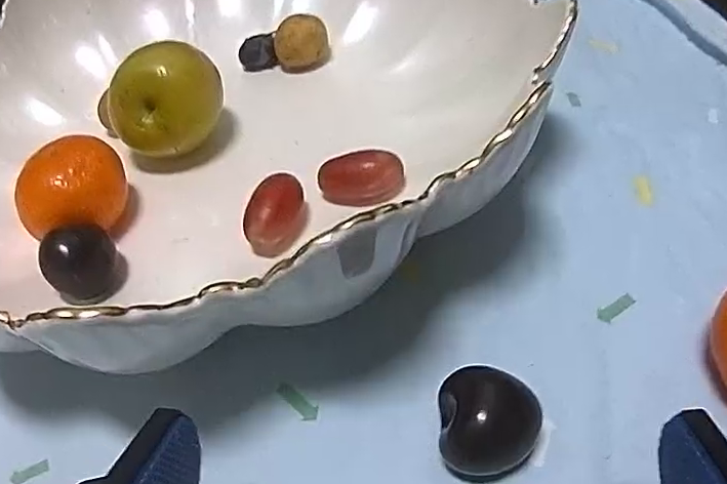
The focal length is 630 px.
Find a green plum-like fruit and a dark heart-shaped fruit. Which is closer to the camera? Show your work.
Green plum-like fruit: at (165, 98), depth ≈ 21.9 cm
Dark heart-shaped fruit: at (489, 413), depth ≈ 14.9 cm
Comparison: 14.9 < 21.9
Closer to the camera: dark heart-shaped fruit
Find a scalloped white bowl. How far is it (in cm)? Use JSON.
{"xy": [444, 62], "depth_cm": 26.4}
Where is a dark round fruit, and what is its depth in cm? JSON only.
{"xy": [74, 255], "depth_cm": 18.2}
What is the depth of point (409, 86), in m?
0.269
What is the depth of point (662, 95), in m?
0.270
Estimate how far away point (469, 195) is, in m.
0.168
